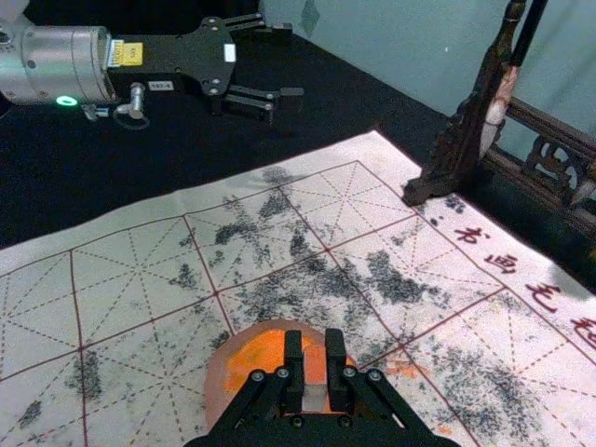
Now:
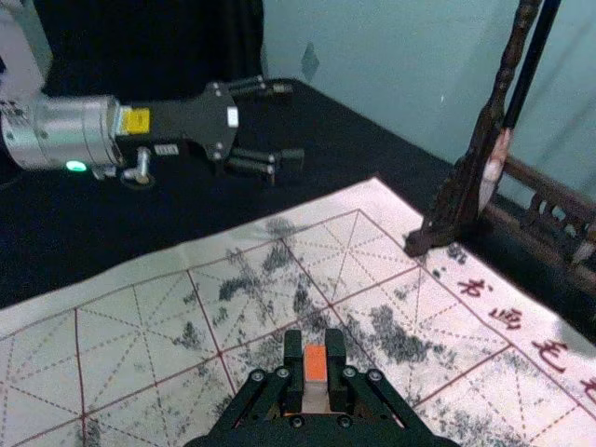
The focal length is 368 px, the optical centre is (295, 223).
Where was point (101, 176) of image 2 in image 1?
[93, 117]
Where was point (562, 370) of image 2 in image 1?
[554, 310]
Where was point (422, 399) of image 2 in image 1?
[416, 335]
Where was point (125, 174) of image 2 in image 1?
[118, 109]
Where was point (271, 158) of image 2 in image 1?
[269, 95]
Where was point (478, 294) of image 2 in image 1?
[474, 241]
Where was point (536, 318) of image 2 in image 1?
[531, 263]
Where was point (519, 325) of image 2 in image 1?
[513, 269]
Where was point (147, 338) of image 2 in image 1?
[143, 278]
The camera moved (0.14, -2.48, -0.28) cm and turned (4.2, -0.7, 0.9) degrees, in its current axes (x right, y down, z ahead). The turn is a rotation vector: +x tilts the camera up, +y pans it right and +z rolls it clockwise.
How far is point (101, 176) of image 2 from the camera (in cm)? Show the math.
Same point in image 1: (93, 117)
Lens distortion: small
Corrected for the turn = (93, 117) rotated by (-4.2, 0.7, -0.9) degrees = (101, 149)
Parallax in y = 149 - 176 = -27 px
Pixels from centre = 149 - 223 = -74 px
Depth = (focal length * move down - pixels from centre * move ahead) / parallax = (368 * (-2.48) - (-74) * (-0.28)) / (-27) = (-912.64 - 20.72) / (-27) = -933.36 / (-27) = 34.6 cm
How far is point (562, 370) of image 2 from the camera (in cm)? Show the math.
Same point in image 1: (554, 310)
Lens distortion: small
Corrected for the turn = (554, 310) rotated by (-4.2, 0.7, -0.9) degrees = (568, 336)
Parallax in y = 336 - 370 = -34 px
Pixels from centre = 336 - 223 = 113 px
Depth = (focal length * move down - pixels from centre * move ahead) / parallax = (368 * (-2.48) - 113 * (-0.28)) / (-34) = (-912.64 - (-31.64)) / (-34) = -881 / (-34) = 25.9 cm
